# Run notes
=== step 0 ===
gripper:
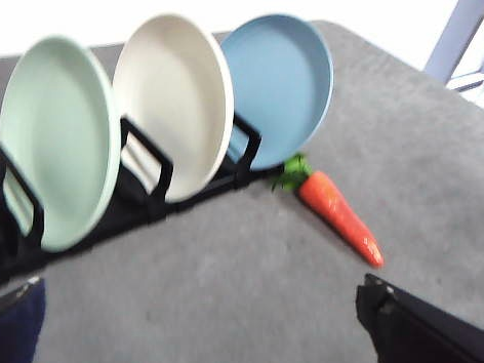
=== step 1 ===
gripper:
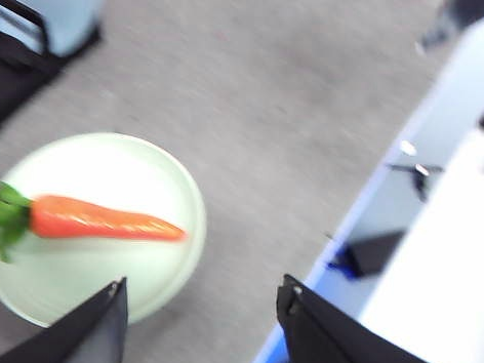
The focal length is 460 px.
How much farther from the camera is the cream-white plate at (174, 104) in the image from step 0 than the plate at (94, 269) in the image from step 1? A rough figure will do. 11 cm
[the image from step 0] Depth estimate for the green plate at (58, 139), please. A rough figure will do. about 48 cm
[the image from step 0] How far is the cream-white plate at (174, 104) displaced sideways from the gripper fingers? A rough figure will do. 3 cm left
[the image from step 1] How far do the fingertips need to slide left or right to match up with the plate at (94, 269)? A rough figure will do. 10 cm left
